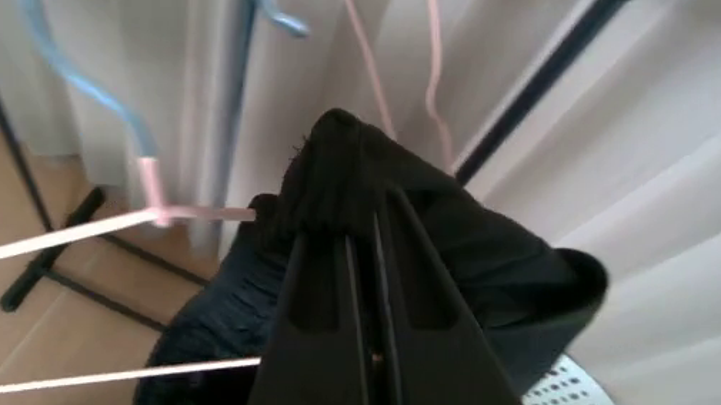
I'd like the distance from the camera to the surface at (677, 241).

72.2 centimetres

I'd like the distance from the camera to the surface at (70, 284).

116.3 centimetres

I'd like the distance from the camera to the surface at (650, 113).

58.7 centimetres

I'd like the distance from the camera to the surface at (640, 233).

74.2 centimetres

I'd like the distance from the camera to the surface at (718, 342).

84.2 centimetres

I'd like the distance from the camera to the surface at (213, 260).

133.7 centimetres

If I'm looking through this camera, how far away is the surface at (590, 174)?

69.6 centimetres

